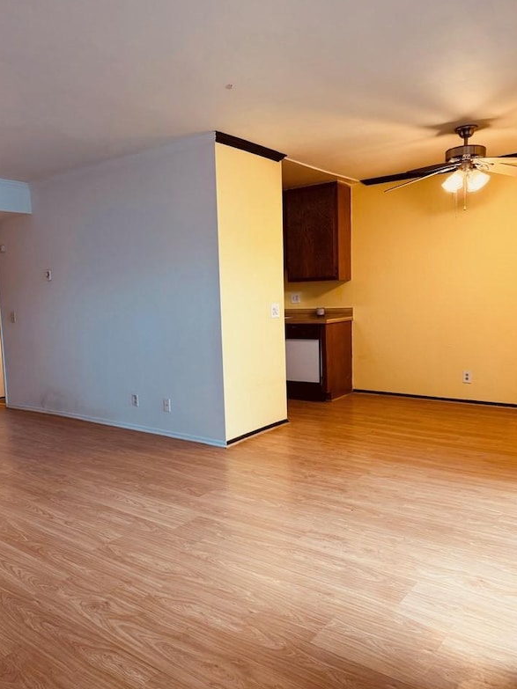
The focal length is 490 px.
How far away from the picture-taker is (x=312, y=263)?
5.86m

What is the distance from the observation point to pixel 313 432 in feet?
14.3

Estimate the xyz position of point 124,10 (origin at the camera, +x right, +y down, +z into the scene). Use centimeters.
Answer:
(-55, -137, 205)

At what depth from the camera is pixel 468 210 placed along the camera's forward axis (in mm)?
5094

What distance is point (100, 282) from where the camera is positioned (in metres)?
4.70

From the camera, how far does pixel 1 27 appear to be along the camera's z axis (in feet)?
7.07

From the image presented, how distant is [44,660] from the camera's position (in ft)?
5.50

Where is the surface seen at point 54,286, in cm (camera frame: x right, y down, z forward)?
(-216, -61, 520)

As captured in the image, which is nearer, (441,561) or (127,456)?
(441,561)

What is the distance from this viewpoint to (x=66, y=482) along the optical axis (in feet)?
11.1

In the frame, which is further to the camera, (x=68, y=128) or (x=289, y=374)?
(x=289, y=374)

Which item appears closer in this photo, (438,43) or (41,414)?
(438,43)

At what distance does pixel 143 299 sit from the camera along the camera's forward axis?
14.3ft

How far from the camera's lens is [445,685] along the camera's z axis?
1532 mm

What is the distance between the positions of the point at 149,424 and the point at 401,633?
3.14 metres

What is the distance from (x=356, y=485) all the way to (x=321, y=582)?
112cm

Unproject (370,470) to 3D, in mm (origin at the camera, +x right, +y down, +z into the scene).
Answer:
(774, 873, 3423)

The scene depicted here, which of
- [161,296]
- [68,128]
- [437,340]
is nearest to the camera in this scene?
[68,128]

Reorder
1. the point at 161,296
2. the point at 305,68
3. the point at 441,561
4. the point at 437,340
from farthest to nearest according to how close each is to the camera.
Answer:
the point at 437,340 > the point at 161,296 > the point at 305,68 > the point at 441,561

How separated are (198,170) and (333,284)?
8.97ft

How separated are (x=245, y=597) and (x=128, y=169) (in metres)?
3.61

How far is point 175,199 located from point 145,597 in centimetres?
301

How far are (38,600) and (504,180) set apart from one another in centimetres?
510
